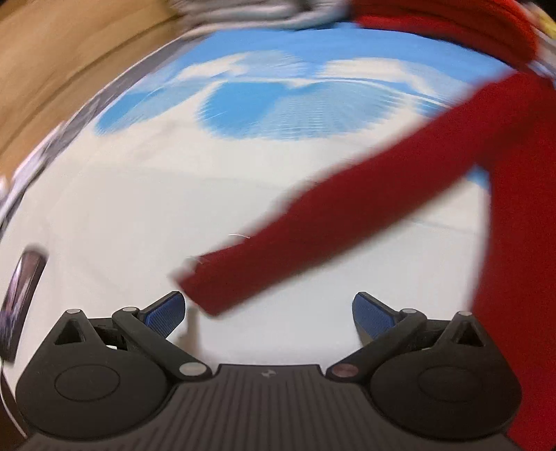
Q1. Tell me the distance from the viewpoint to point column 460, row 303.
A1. 12.7 cm

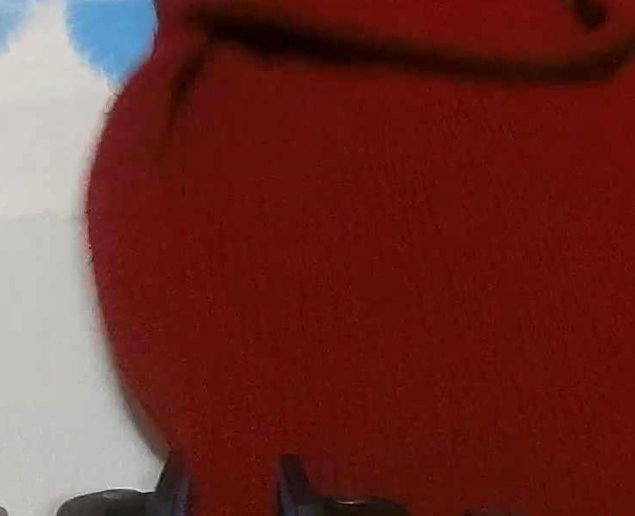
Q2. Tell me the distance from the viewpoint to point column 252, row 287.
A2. 19.6 cm

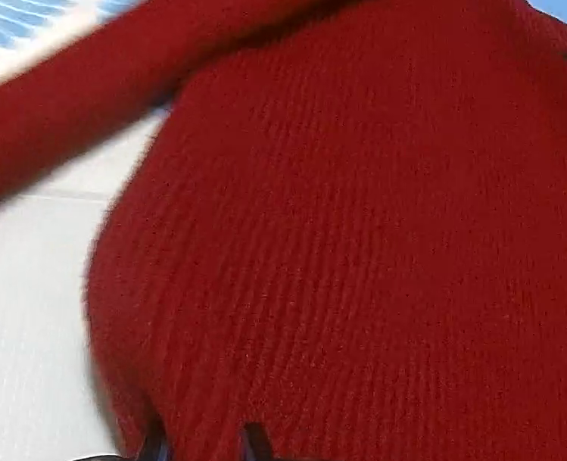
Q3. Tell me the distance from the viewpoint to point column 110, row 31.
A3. 29.8 cm

